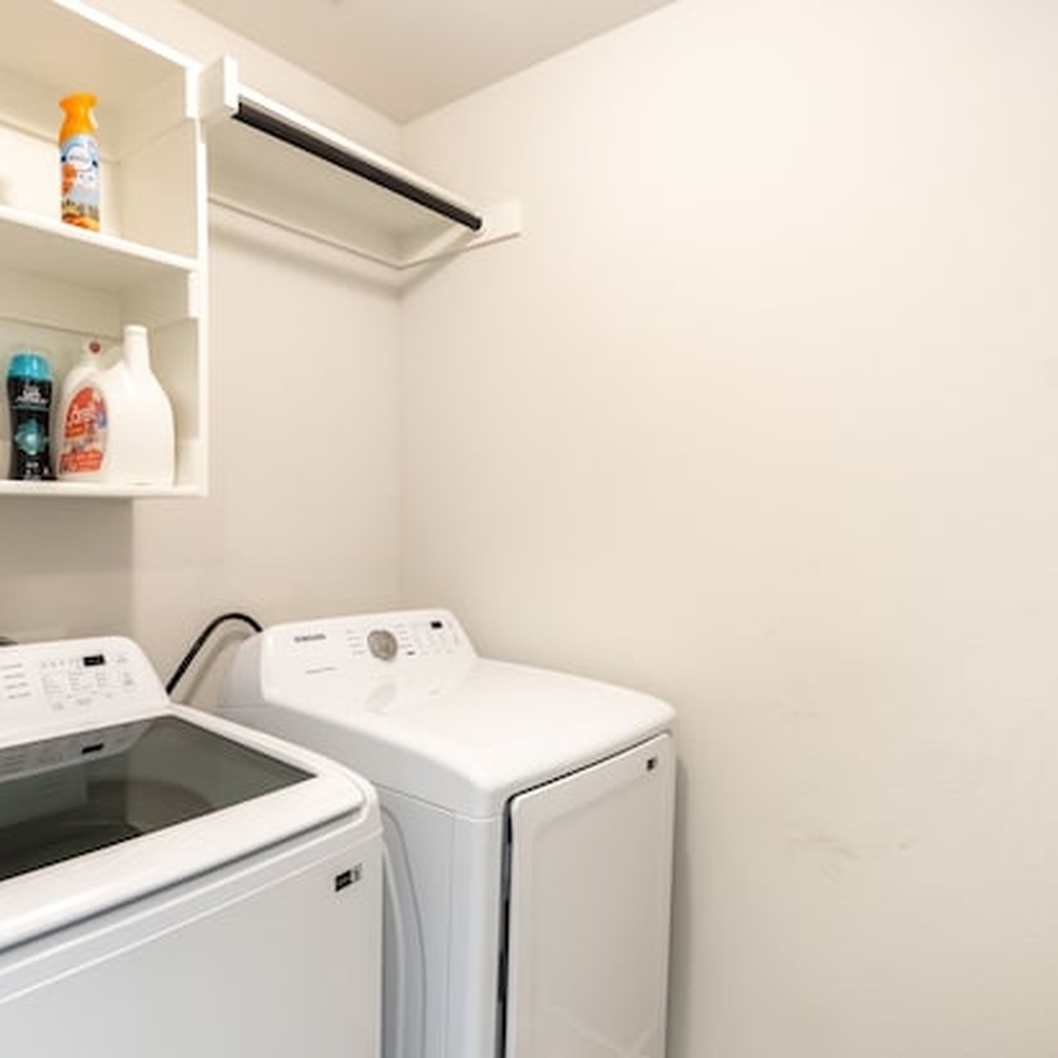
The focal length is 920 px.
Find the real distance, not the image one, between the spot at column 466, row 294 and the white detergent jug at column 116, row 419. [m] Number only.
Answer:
0.96
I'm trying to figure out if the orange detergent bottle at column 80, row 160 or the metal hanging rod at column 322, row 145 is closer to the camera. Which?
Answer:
orange detergent bottle
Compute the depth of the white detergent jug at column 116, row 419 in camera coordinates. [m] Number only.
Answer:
1.49
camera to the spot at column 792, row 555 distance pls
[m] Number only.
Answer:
1.67
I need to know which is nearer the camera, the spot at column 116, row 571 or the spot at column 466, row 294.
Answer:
spot at column 116, row 571
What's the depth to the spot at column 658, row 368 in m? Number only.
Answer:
1.83
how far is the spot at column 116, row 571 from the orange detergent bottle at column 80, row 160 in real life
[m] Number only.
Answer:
0.73
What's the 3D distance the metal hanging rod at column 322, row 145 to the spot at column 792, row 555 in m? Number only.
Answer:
1.16
